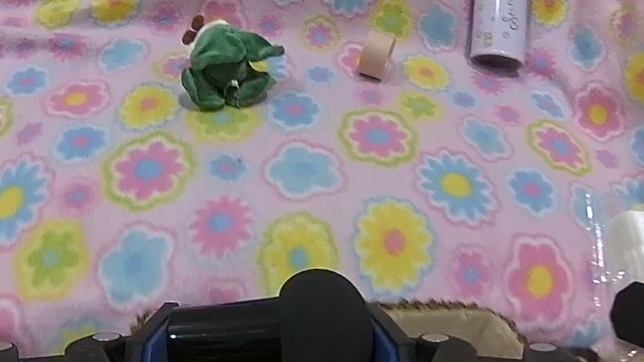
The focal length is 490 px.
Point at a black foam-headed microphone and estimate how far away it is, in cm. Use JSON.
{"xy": [323, 335], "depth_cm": 12.2}
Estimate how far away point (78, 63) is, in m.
0.456
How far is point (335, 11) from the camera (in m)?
0.519
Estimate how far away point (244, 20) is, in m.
0.514
